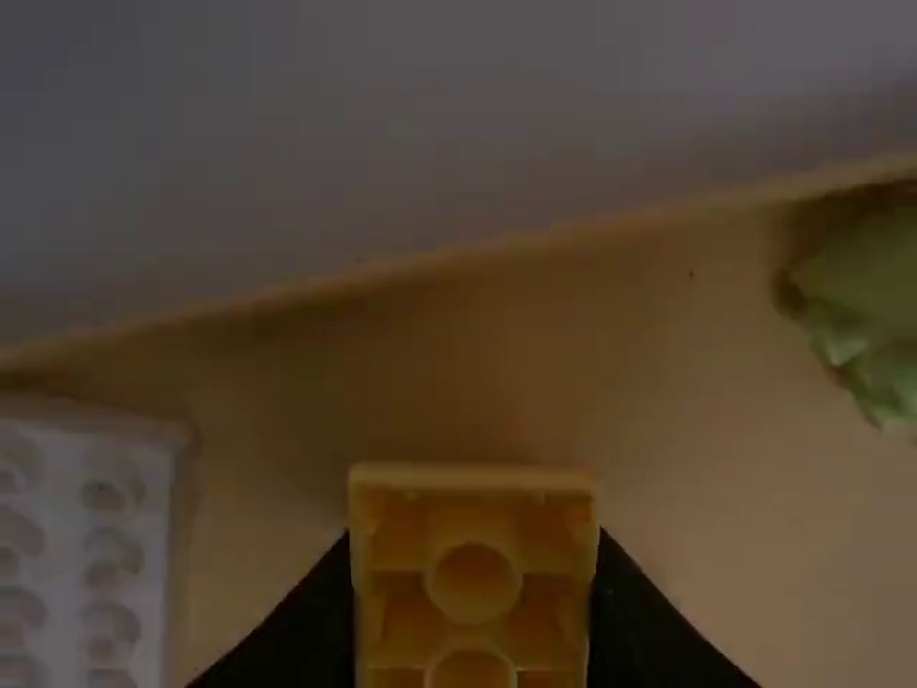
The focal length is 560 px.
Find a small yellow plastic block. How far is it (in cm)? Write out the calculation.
Pixel: (473, 558)
Opposite edges: (353, 576), (592, 576)
Span in the image = 592 - 353 = 239 px
Physical span ≈ 3.2 cm
Depth = focal length * physical span / span in the image = 560 * 3.2 / 239 = 7.5 cm
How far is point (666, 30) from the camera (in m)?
0.08
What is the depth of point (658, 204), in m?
0.09
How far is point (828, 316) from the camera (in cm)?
8.6
